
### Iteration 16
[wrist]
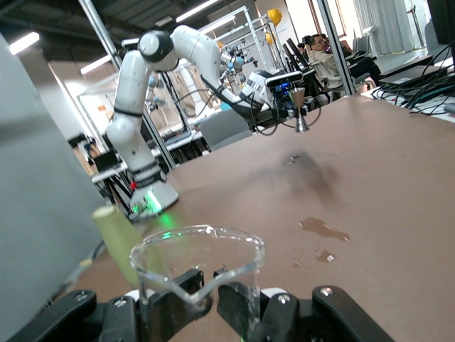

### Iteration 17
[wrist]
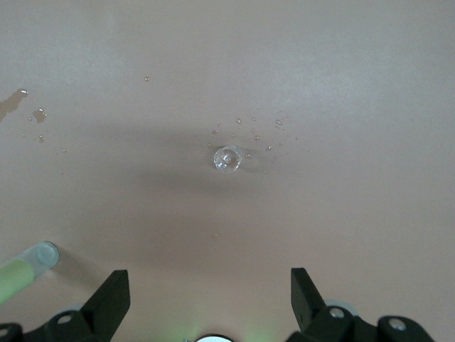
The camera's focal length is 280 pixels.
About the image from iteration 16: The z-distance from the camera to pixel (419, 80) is 1.13 m.
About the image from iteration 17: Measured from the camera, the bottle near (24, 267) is 0.62 m away.
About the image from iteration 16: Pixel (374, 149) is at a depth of 0.81 m.
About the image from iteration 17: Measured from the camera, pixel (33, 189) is 0.68 m away.
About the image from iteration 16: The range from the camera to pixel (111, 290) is 0.72 m.
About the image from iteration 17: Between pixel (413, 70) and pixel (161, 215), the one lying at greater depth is pixel (161, 215).
